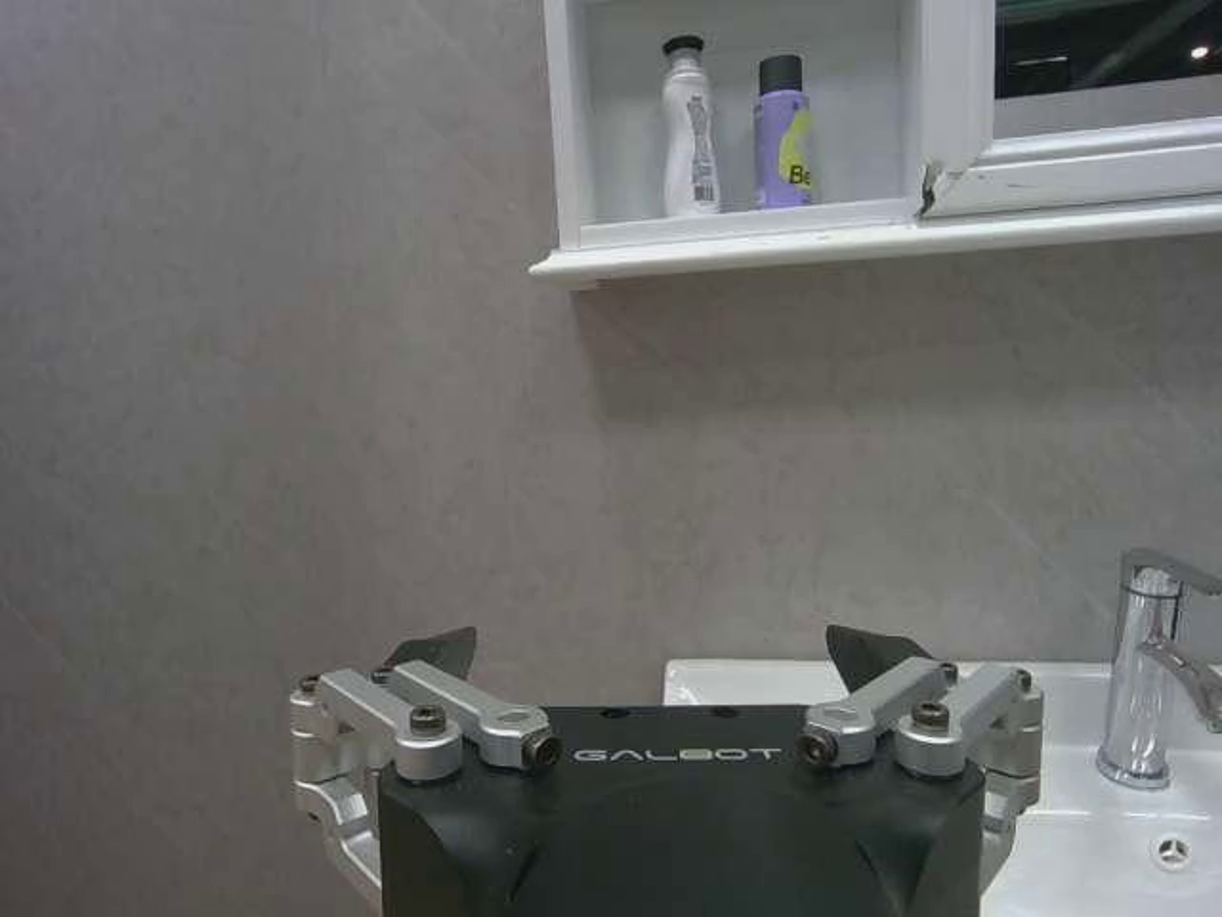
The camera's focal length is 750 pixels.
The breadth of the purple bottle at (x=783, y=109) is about 4.1 centimeters.
